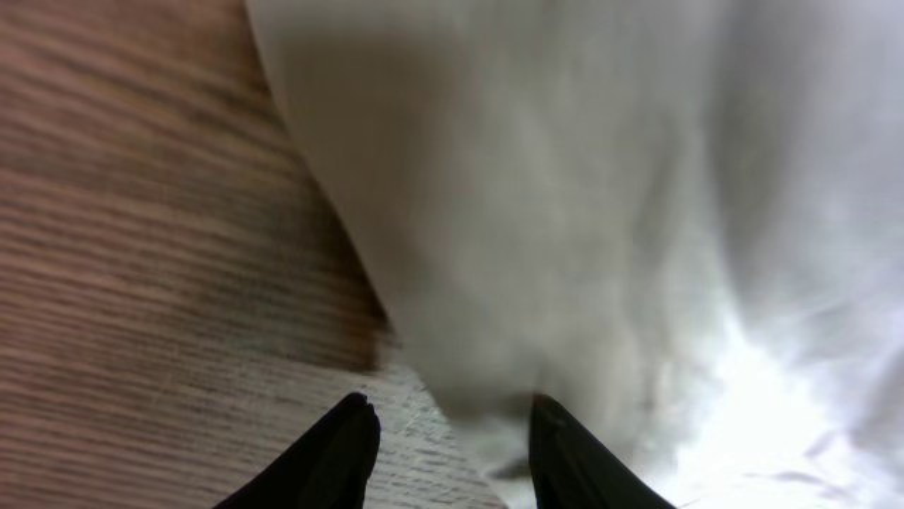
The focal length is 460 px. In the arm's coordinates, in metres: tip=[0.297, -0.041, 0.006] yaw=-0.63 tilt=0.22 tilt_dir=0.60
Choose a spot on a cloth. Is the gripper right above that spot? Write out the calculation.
Cloth: pixel (608, 170)
Where the gripper would land: (445, 380)
Error right in the image ~ 0.036 m
Error up in the image ~ 0.050 m
Image right, in the arm's axes = (cos(yaw), sin(yaw)) = (cos(-0.63), sin(-0.63)) = (0.808, -0.589)
Image up, in the arm's axes = (-sin(yaw), cos(yaw)) = (0.589, 0.808)
Move = error right * image right + error up * image up = 0.036 * (0.808, -0.589) + 0.050 * (0.589, 0.808) = (0.059, 0.019) m
New position = tip + move = (0.297, -0.041) + (0.059, 0.019) = (0.356, -0.022) m
Distance to move = sqrt(0.059**2 + 0.019**2) = 0.062 m
Lined up (within 0.02 m)? 0.062 >= 0.02, so no
